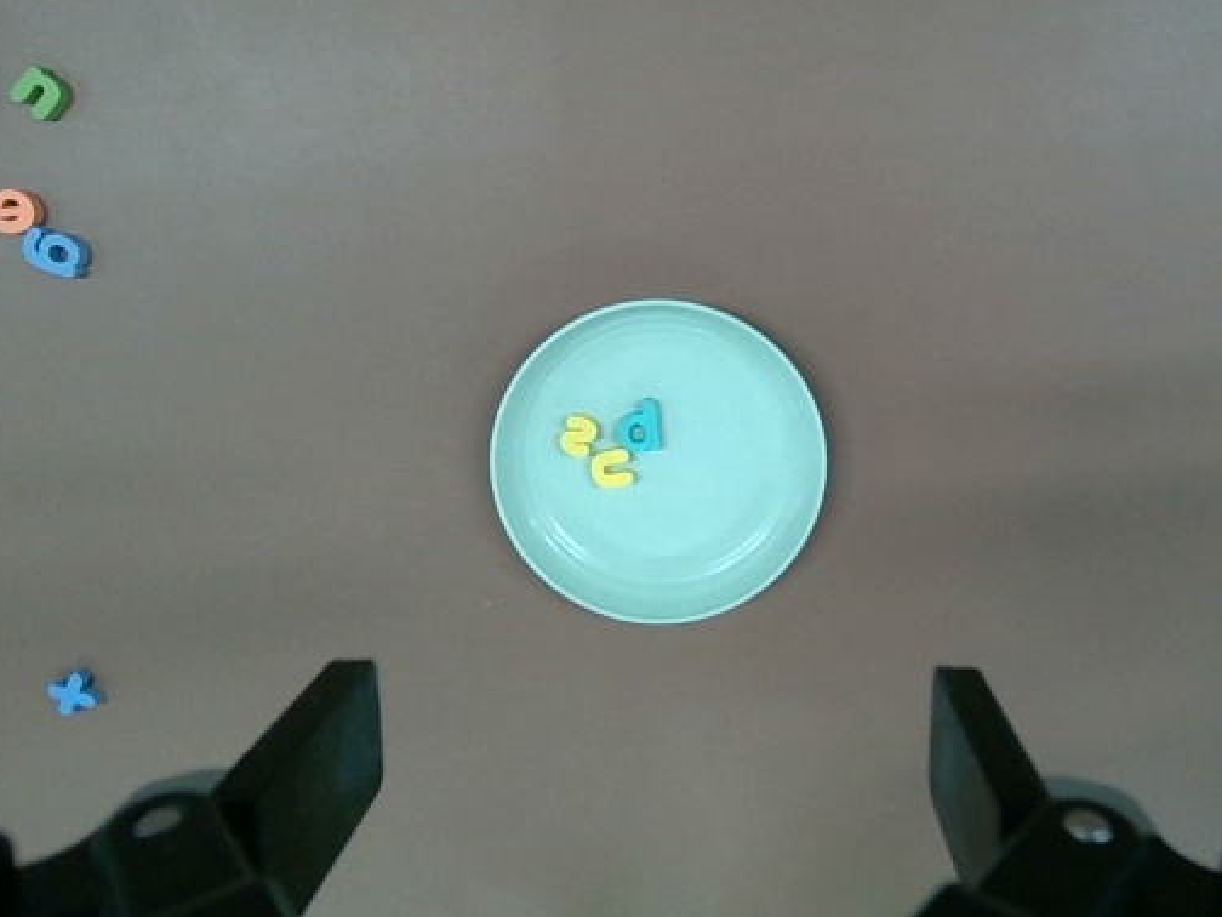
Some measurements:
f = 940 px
Teleop here, how wide is the round mint-green plate at (675, 547) so I can set the jaws in inches? About 7.8 inches, judging by the image.
please estimate depth for the round mint-green plate at (675, 547)
(Unit: inches) Around 23.0 inches.
